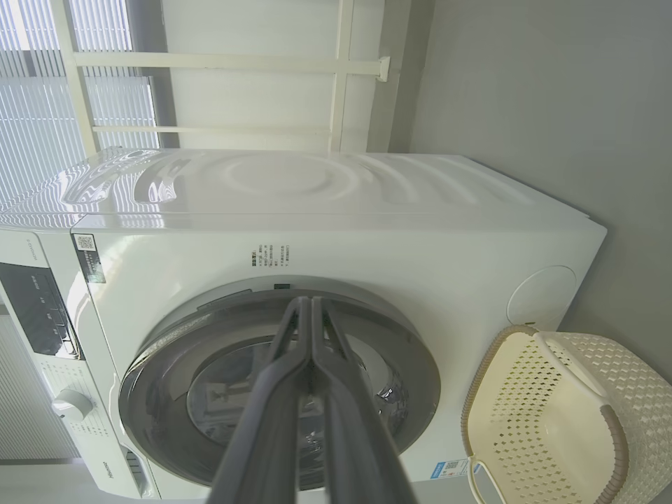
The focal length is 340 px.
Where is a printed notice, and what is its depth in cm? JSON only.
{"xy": [271, 254], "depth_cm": 40.2}
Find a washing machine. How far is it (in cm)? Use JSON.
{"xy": [153, 256], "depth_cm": 39.4}
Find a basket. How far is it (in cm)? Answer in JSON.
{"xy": [579, 425], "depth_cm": 49.6}
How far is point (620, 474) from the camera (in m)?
0.284
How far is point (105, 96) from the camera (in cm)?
100.2
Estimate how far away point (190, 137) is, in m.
1.082
